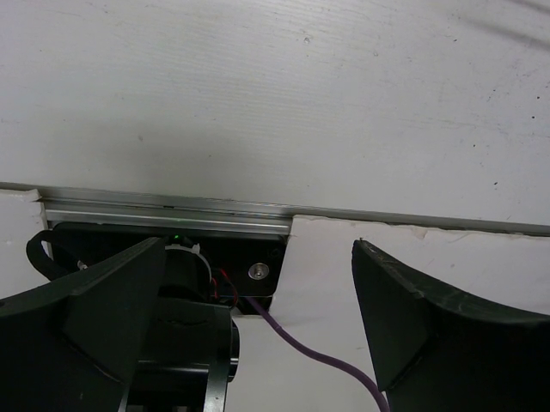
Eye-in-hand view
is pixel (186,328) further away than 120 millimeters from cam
Yes.
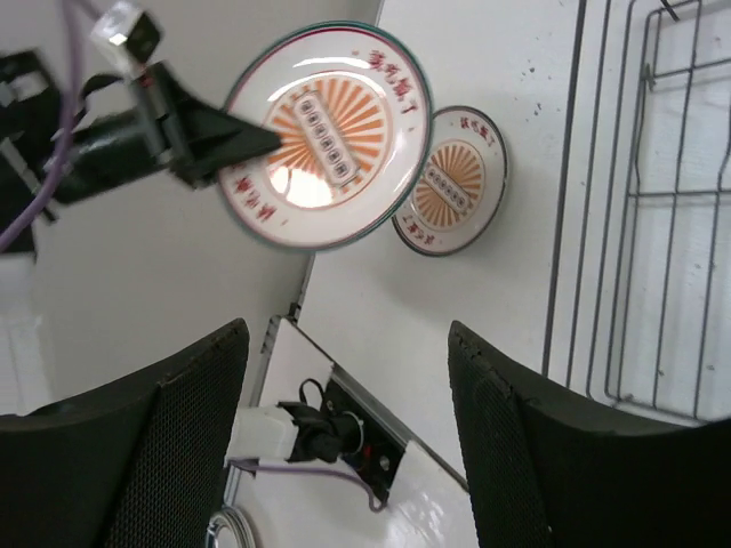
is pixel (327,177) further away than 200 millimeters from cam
Yes.
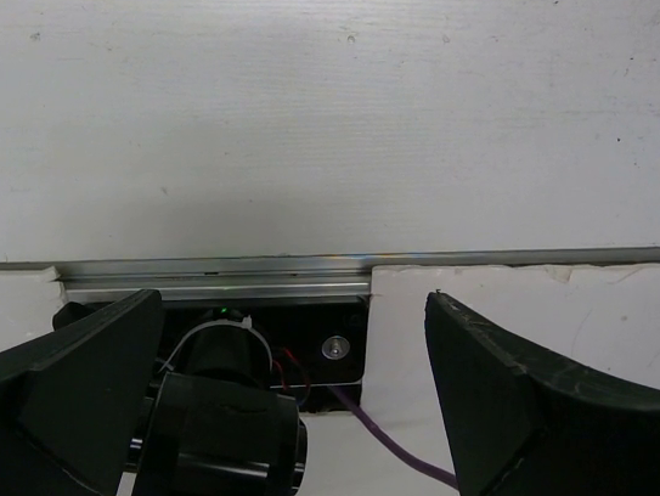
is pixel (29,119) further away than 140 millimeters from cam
Yes.
